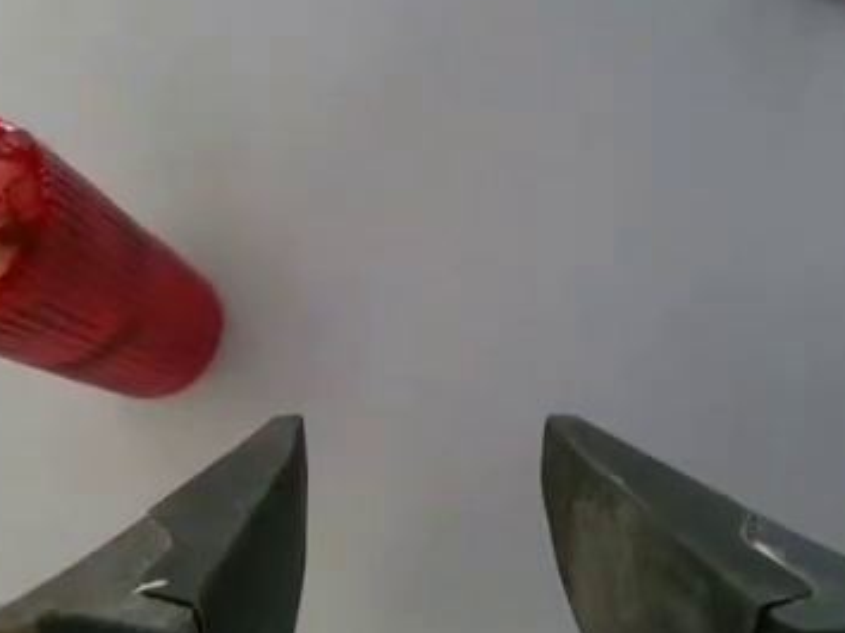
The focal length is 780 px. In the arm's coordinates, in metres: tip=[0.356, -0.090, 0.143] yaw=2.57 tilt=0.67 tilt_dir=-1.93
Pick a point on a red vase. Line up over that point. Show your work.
Red vase: pixel (20, 280)
Going straight down, the gripper lands at: (462, 514)
Error right in the image ≈ -0.090 m
Error up in the image ≈ 0.044 m
Image right, in the arm's axes = (cos(yaw), sin(yaw)) = (cos(2.57), sin(2.57)) = (-0.841, 0.541)
Image up, in the arm's axes = (-sin(yaw), cos(yaw)) = (-0.541, -0.841)
Move = error right × image right + error up × image up = -0.090 × (-0.841, 0.541) + 0.044 × (-0.541, -0.841) = (0.052, -0.086) m
New position = tip + move = (0.356, -0.090) + (0.052, -0.086) = (0.408, -0.176) m
Distance to move = √(0.052² + (-0.086)²) = 0.100 m
Already lined up (within 0.02 m)? 0.100 ≥ 0.02, so no
